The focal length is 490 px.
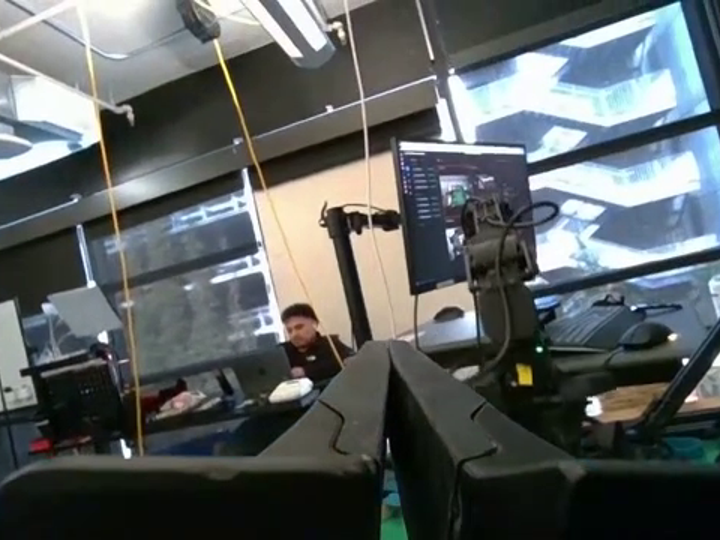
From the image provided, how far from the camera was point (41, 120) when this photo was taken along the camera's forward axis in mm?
2799

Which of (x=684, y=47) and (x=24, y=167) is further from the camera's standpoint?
(x=24, y=167)

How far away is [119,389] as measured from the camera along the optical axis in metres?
2.281

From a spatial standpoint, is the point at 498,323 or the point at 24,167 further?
the point at 24,167

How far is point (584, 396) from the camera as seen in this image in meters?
0.506

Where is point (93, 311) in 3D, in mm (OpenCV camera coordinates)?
(-1891, 293, 3369)

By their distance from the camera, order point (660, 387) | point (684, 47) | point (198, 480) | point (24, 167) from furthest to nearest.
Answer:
point (24, 167) → point (684, 47) → point (660, 387) → point (198, 480)

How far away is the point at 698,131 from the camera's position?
2.869 metres

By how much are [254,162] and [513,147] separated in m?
2.138

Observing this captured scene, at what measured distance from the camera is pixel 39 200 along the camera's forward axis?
3.545m

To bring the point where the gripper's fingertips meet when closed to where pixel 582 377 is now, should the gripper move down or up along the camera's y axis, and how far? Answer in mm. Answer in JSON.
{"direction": "down", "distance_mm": 92}

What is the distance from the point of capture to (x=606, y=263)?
9.800ft

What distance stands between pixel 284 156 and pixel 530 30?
169.7 cm

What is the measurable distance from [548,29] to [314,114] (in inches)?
59.01

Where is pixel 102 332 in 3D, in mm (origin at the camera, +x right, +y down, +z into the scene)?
(-1842, 445, 3396)

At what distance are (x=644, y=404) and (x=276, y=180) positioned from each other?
278.2cm

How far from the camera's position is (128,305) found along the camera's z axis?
3.487 m

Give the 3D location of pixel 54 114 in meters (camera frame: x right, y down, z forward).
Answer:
(-1.852, -0.942, 2.872)

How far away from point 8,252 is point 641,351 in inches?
165.41

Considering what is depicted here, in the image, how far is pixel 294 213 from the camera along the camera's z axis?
127.90 inches

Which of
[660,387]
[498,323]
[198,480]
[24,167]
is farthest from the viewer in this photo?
[24,167]

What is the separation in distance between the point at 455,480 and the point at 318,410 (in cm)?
2.0

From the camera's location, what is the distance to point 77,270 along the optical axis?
3.512 metres

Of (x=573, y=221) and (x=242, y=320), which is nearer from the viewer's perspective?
(x=573, y=221)

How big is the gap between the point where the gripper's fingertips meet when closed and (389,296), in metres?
2.688

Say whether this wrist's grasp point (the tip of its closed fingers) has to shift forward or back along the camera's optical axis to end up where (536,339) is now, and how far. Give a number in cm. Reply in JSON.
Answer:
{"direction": "forward", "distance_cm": 41.2}

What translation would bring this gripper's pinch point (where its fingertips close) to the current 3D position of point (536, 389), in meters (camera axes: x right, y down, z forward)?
(0.179, 0.106, 0.407)
